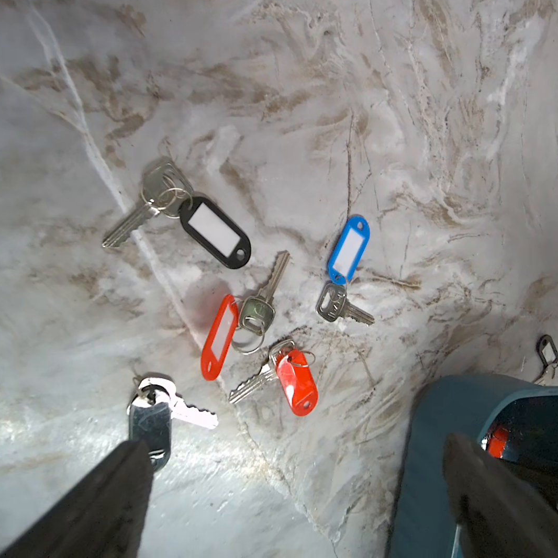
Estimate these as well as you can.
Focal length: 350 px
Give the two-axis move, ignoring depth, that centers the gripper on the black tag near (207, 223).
5.1 centimeters to the left / 1.4 centimeters up.
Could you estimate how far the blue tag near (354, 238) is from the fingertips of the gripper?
Approximately 17.1 centimeters.
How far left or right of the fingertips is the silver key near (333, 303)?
2.5 centimeters to the right.
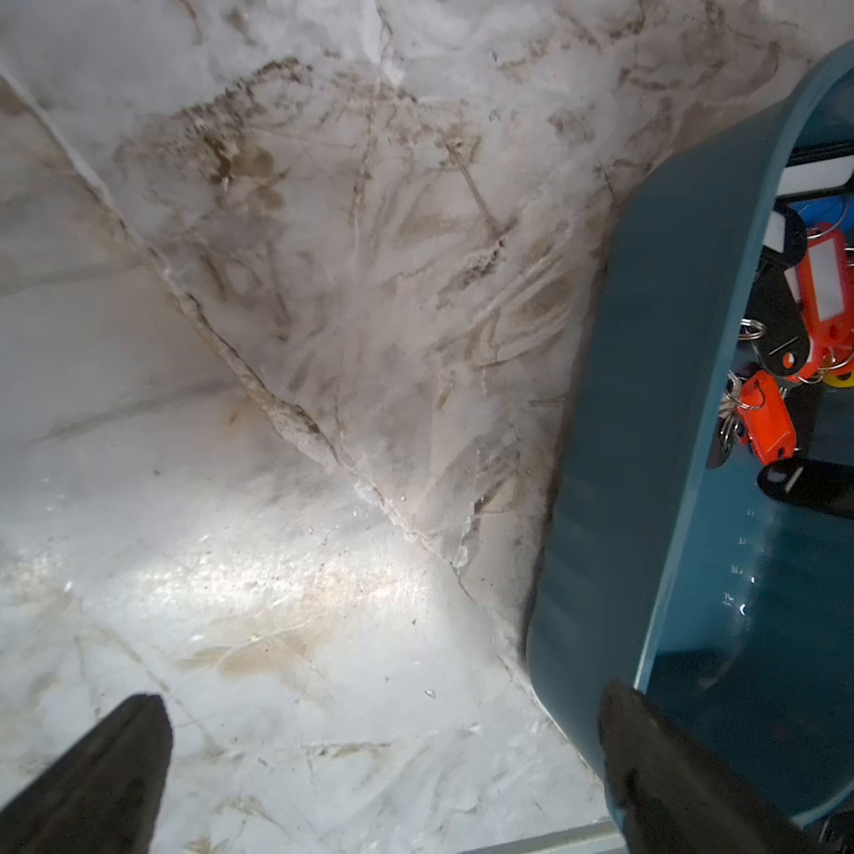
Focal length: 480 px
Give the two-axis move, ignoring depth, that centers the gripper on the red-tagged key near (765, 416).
16.6 centimeters to the right / 0.3 centimeters up.
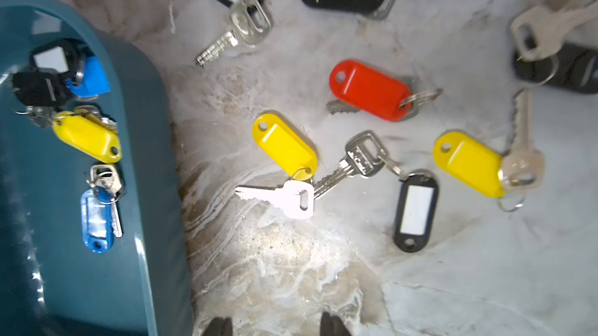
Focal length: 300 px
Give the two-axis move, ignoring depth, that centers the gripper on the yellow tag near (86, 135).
13.2 centimeters to the left / 0.9 centimeters up.
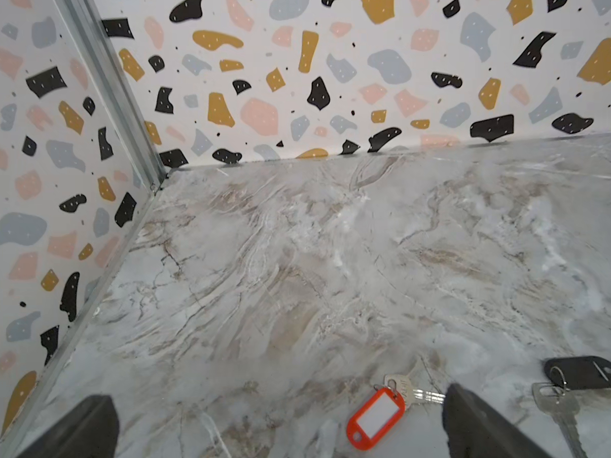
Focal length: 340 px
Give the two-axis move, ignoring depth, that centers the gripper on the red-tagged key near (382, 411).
7.4 centimeters to the right / 14.3 centimeters down.
